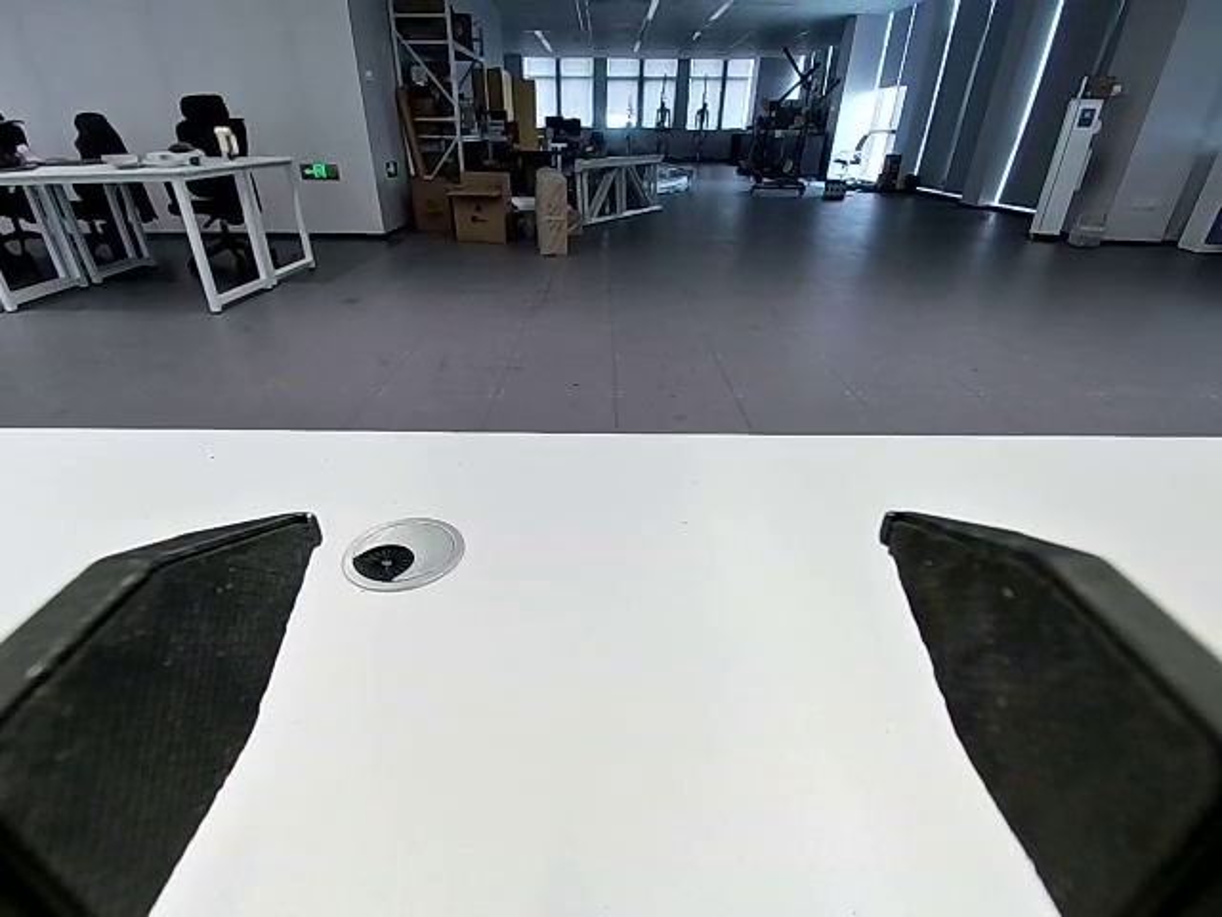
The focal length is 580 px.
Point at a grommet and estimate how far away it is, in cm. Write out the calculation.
Location: (403, 554)
Edge pixels: (342, 564), (462, 545)
Apparent span = √((462 - 342)² + (564 - 545)²) = 121 px
Physical span ≈ 5.9 cm
Depth = focal length × physical span / apparent span = 580 × 5.9 / 121 = 28.3 cm
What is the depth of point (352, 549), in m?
0.301
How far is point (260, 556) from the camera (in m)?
0.084
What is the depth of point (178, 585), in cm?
6.9
